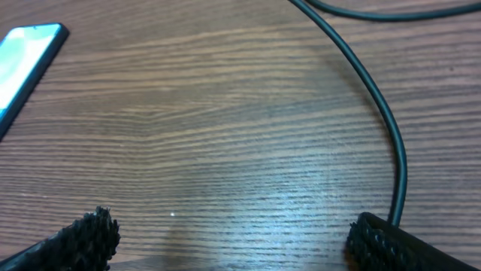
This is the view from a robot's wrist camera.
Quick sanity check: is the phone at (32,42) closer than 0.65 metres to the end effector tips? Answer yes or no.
yes
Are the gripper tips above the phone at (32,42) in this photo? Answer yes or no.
no
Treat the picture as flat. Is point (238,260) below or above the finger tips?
below
